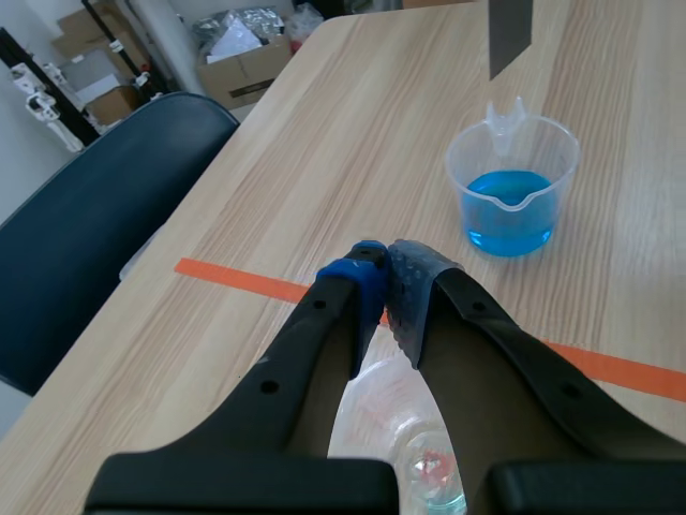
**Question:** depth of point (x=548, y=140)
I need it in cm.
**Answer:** 32.5 centimetres, roughly.

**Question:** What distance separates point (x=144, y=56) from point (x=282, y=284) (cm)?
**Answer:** 232.6 centimetres

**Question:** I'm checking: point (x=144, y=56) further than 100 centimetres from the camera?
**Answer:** yes

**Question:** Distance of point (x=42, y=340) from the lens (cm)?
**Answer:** Roughly 47.4 centimetres.

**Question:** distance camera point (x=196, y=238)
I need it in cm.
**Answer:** The camera is 48.9 centimetres from point (x=196, y=238).

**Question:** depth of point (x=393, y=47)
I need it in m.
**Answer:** Close to 0.622 metres.

